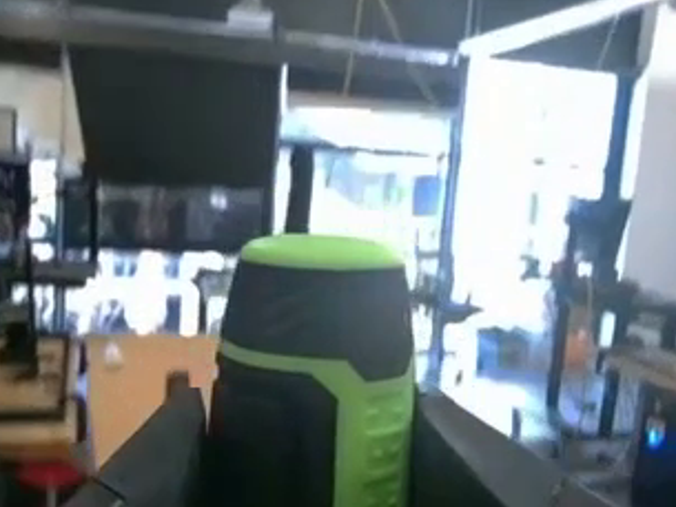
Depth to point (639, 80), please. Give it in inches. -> About 180.7in
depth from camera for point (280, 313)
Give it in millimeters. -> About 91mm
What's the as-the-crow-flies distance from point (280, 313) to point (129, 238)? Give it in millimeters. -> About 4000mm
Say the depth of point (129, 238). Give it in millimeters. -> About 3922mm
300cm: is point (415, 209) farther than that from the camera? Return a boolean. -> True
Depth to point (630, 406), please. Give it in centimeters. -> About 350.2cm
